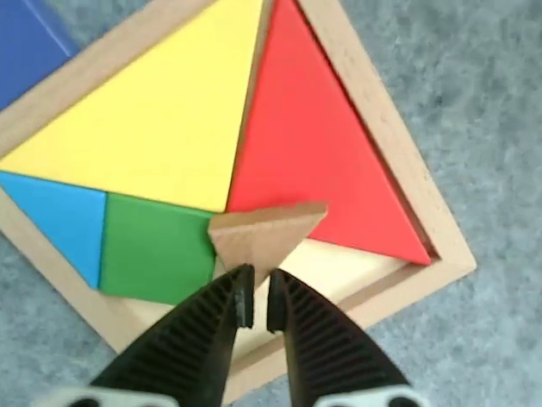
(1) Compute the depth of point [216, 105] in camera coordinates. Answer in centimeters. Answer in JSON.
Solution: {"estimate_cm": 10.9}
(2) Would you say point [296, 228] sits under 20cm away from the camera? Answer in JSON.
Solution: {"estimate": true}
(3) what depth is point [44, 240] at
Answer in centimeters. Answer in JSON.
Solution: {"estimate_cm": 12.2}
